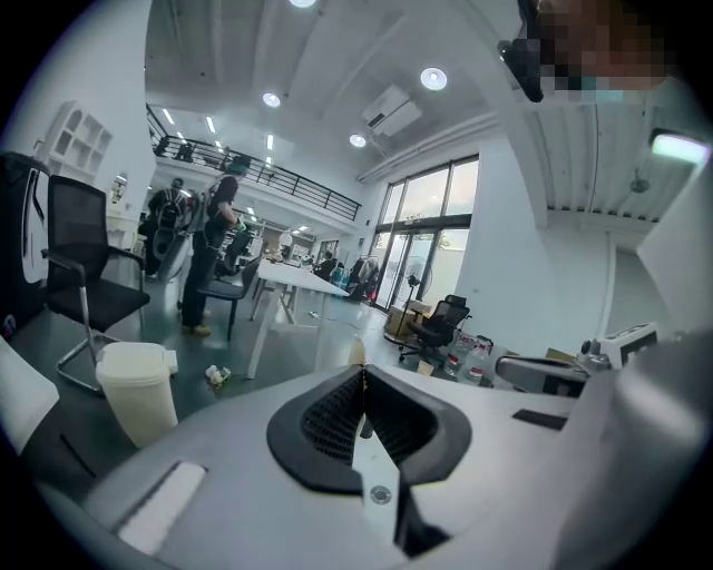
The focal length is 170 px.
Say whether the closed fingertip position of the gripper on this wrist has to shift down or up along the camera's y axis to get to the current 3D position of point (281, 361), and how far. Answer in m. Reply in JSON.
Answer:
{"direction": "down", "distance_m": 0.604}

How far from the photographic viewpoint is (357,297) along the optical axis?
496.6 cm

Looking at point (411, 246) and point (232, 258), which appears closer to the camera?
point (232, 258)

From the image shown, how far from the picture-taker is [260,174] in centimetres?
451.4

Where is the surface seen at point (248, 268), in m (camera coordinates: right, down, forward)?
(-0.867, -0.109, 1.196)

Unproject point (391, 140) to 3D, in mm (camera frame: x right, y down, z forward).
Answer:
(1069, -4605, 4452)

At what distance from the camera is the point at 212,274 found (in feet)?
3.913

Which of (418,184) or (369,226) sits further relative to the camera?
(369,226)

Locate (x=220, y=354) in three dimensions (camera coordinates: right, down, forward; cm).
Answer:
(-103.8, 54.2, 99.6)

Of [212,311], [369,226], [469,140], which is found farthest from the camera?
[369,226]

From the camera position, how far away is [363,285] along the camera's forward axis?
4746 millimetres

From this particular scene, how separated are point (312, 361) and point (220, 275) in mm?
2102

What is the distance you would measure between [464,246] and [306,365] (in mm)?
3385

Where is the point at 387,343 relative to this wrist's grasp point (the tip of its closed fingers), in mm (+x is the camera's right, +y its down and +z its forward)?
(421, 864, 2317)

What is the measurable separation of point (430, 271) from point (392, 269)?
3.932ft

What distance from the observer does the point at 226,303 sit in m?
1.888

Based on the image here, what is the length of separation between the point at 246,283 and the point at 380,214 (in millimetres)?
5122

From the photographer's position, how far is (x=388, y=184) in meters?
5.394

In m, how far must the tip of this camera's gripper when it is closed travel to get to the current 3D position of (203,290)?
1.522

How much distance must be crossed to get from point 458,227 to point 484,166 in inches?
55.06

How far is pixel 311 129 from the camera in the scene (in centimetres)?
448.6

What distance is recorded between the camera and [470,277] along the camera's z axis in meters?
2.518

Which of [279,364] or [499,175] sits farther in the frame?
[499,175]

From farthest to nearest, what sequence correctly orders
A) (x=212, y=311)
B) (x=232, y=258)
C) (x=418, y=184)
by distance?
(x=418, y=184), (x=232, y=258), (x=212, y=311)

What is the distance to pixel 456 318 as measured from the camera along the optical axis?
2091 millimetres

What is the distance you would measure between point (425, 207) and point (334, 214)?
3.099 metres

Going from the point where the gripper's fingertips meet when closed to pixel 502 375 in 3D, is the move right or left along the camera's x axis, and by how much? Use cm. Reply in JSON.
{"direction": "right", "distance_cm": 15.5}
